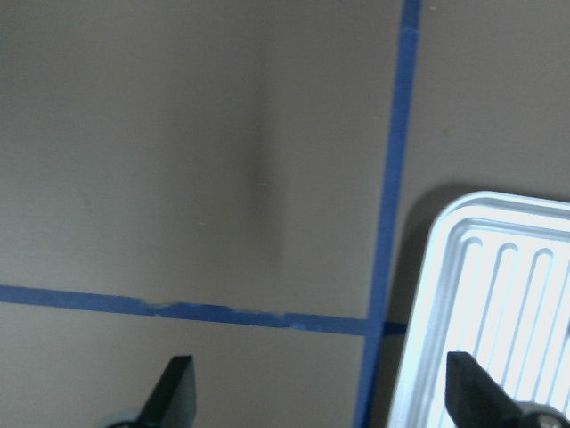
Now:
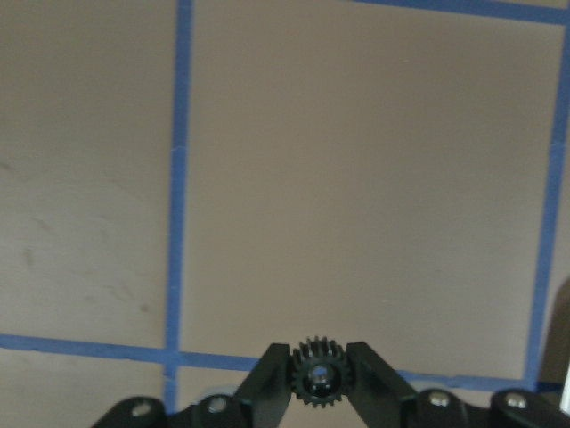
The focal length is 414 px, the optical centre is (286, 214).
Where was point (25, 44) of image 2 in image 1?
out of view
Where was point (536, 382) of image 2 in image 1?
[383, 323]
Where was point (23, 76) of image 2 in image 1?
out of view
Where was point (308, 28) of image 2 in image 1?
out of view
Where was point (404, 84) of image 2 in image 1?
out of view
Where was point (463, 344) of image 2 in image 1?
[295, 274]
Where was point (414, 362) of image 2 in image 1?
[238, 294]
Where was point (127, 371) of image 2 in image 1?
out of view
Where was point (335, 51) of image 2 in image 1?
out of view
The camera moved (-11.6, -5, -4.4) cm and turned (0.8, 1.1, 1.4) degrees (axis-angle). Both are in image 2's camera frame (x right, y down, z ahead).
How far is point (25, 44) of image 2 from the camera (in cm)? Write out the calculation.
Match in image 1: out of view, so can't triangulate
Estimated depth ≈ 25.3 cm
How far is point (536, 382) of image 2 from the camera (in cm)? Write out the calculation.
Match in image 1: (383, 323)
Lens distortion: small
With the camera's turn undone = (383, 323) rotated by (-0.8, -1.1, -1.4) degrees = (378, 326)
Parallax in x = 378 - 536 = -158 px
Pixels from centre = 378 - 286 = 92 px
Depth = (focal length × move right - pixels from centre × move ahead) / parallax = (414 × (-11.6) - 92 × (-4.4)) / (-158) = (-4802.4 - (-404.8)) / (-158) = -4397.6 / (-158) = 27.8 cm
